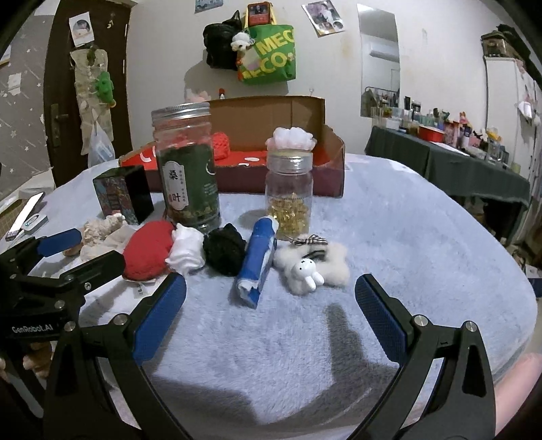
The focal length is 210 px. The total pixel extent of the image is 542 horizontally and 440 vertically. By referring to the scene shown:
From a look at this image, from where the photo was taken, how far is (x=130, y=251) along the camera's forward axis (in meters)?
0.13

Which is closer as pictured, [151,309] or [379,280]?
[151,309]

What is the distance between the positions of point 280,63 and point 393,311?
120.5 centimetres

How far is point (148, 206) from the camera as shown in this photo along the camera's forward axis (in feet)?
0.78

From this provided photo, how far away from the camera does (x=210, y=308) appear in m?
0.12

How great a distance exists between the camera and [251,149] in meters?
0.50

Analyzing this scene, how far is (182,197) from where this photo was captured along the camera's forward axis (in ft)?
0.58

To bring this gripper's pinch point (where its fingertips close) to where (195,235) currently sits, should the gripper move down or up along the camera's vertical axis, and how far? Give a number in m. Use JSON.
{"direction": "up", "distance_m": 0.020}

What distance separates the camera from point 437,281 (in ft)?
0.42

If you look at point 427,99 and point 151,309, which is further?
point 427,99

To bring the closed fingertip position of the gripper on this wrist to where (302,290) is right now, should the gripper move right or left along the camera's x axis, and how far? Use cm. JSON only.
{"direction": "right", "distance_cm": 2.1}

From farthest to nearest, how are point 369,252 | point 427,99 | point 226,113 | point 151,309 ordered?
point 427,99 → point 226,113 → point 369,252 → point 151,309

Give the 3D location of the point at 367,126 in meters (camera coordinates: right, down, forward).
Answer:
(0.654, -0.602, 1.199)

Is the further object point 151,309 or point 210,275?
point 210,275

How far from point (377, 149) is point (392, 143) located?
205mm

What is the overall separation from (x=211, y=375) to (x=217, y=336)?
26mm

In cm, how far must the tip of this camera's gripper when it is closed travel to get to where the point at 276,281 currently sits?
2.2

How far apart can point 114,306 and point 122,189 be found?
13.8 cm

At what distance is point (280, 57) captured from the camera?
888mm

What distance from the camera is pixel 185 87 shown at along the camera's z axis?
117.5 centimetres

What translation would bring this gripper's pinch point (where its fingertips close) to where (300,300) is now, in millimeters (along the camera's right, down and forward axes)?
(20, 20, 2)

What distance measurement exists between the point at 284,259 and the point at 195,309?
0.07 metres

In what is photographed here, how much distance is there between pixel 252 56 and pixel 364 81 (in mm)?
722

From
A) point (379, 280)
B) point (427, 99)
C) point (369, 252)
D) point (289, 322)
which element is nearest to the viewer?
point (289, 322)

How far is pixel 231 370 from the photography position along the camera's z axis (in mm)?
88

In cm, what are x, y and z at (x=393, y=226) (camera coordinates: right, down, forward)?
(13.8, 1.1, 20.4)

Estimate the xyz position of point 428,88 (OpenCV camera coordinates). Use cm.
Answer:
(114.1, -91.5, 96.1)
